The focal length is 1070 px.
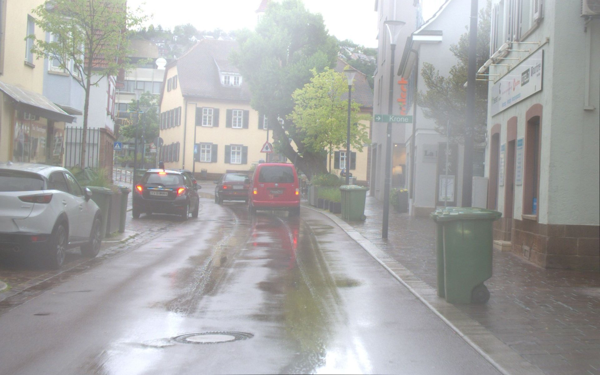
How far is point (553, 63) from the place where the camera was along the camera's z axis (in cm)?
1817

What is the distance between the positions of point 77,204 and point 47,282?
1.40 metres

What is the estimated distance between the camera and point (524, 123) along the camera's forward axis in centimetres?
2127

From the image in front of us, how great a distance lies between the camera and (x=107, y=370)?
26.6 feet

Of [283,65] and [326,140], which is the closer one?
[326,140]

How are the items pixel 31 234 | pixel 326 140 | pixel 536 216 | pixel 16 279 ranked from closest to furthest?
pixel 16 279, pixel 31 234, pixel 536 216, pixel 326 140

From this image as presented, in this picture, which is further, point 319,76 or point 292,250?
point 319,76

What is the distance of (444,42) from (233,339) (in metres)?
28.9

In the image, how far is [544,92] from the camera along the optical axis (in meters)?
18.9

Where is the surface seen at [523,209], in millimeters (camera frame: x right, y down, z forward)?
(4421, 506, 20965)

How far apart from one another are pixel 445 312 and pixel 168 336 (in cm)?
360

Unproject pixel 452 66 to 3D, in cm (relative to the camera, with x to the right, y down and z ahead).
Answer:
(541, -408, 3754)

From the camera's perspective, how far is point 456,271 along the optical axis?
1221 cm

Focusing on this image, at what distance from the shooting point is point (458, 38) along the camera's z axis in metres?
37.5

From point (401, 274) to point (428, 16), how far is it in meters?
30.8

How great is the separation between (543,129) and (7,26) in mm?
16611

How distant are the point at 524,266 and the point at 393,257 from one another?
2374 millimetres

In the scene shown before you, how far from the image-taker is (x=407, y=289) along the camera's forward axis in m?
14.1

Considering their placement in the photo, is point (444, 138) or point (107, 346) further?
point (444, 138)

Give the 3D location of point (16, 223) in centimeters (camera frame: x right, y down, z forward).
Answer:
(-400, 56, 1524)

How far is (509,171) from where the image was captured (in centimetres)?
2343

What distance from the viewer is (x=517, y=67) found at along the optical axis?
2242 cm

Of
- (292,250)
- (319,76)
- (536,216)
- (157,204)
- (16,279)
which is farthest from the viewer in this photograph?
(319,76)
